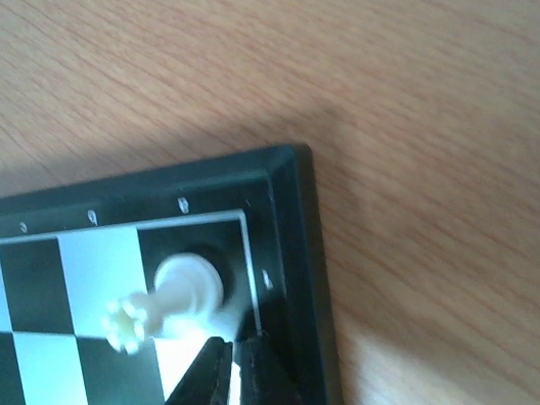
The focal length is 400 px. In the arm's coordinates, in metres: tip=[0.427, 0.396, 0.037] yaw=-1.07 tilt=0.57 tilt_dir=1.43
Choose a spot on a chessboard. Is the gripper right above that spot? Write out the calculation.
Chessboard: pixel (17, 378)
Where the gripper would land: (240, 359)
Gap right in the picture ~ -0.089 m
Gap up in the picture ~ -0.030 m
Picture right, in the arm's axes = (cos(yaw), sin(yaw)) = (cos(-1.07), sin(-1.07)) = (0.480, -0.877)
Picture up, in the arm's axes = (-sin(yaw), cos(yaw)) = (0.877, 0.480)
Move = gap right * picture right + gap up * picture up = -0.089 * (0.480, -0.877) + (-0.030) * (0.877, 0.480) = (-0.069, 0.064) m
Target = tip + move = (0.427, 0.396) + (-0.069, 0.064) = (0.358, 0.460) m
Length of the move = sqrt((-0.069)**2 + 0.064**2) = 0.094 m
Lined up (within 0.02 m)? 0.094 >= 0.02, so no
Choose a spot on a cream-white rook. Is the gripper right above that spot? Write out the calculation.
Cream-white rook: pixel (188, 284)
Where the gripper would land: (240, 359)
Gap right in the picture ~ -0.010 m
Gap up in the picture ~ 0.019 m
Picture right, in the arm's axes = (cos(yaw), sin(yaw)) = (cos(-1.07), sin(-1.07)) = (0.480, -0.877)
Picture up, in the arm's axes = (-sin(yaw), cos(yaw)) = (0.877, 0.480)
Move = gap right * picture right + gap up * picture up = -0.010 * (0.480, -0.877) + 0.019 * (0.877, 0.480) = (0.012, 0.018) m
Target = tip + move = (0.427, 0.396) + (0.012, 0.018) = (0.439, 0.414) m
Length of the move = sqrt(0.012**2 + 0.018**2) = 0.022 m
Lined up (within 0.02 m)? 0.022 >= 0.02, so no
